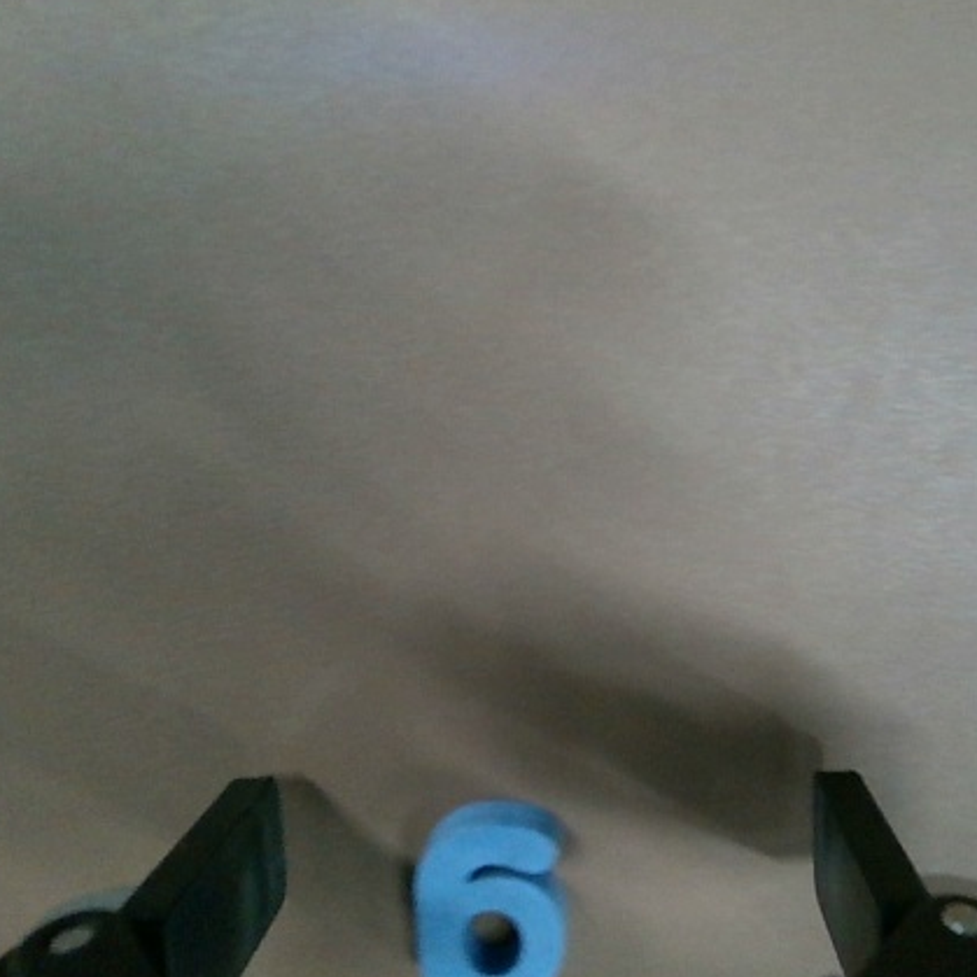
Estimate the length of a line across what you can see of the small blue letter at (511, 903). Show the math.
Actual span: about 2.4 cm
Endpoints: (414, 909), (565, 901)
Apparent span = sqrt((565 - 414)^2 + (909 - 901)^2) = 151 px
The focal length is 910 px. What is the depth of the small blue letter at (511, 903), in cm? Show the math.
Distance = focal length * actual span / apparent span = 910 * 2.4 / 151 = 14.5 cm
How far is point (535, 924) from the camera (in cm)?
14.4
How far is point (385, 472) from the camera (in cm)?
14.2
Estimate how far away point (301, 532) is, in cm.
14.3
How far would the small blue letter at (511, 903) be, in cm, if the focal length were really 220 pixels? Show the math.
Distance = focal length * actual span / apparent span = 220 * 2.4 / 151 = 3.5 cm
